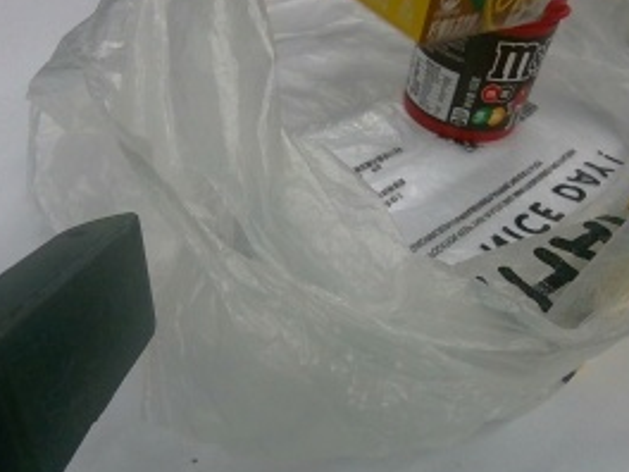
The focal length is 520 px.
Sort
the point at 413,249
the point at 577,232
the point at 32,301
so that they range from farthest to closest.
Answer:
the point at 413,249 → the point at 577,232 → the point at 32,301

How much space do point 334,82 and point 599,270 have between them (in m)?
0.20

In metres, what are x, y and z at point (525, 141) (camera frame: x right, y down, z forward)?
(0.114, -0.051, 0.270)

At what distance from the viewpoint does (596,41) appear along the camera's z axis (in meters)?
0.29

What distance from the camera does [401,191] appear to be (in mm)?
234

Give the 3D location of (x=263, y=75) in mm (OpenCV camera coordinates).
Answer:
(-13, -43, 142)

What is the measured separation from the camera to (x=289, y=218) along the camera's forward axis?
0.468 ft

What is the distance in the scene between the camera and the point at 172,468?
0.471 ft

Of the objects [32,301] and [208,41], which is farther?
[208,41]

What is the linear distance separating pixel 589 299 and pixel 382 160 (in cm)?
13.3

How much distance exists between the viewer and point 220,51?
0.14 meters

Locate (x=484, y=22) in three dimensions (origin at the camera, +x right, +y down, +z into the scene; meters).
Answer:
(0.068, -0.085, 0.203)

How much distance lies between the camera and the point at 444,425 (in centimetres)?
11.2

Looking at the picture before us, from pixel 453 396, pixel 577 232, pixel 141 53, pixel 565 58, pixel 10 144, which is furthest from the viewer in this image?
pixel 565 58

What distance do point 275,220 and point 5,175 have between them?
0.476 ft

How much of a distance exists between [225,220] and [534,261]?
102mm

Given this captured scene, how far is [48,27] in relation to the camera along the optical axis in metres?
0.32

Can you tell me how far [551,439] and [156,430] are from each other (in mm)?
121

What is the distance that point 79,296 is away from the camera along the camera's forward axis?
72 mm

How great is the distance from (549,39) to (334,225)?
161mm

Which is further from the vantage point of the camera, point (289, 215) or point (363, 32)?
point (363, 32)

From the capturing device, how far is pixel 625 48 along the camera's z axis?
0.934ft

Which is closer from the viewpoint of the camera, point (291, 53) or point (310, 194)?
point (310, 194)
